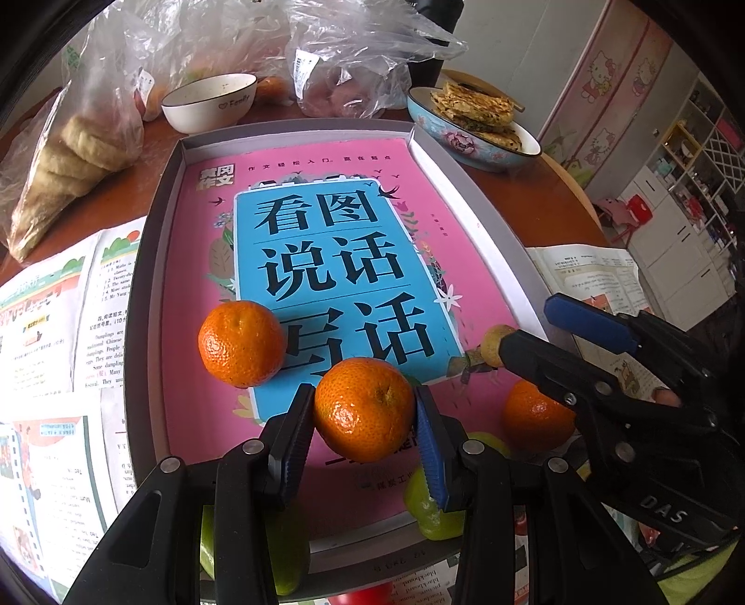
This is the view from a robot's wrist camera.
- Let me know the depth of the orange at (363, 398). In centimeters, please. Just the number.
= 9.9
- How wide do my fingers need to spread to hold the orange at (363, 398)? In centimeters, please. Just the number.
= 3.8
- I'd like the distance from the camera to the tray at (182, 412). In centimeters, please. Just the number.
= 11.3
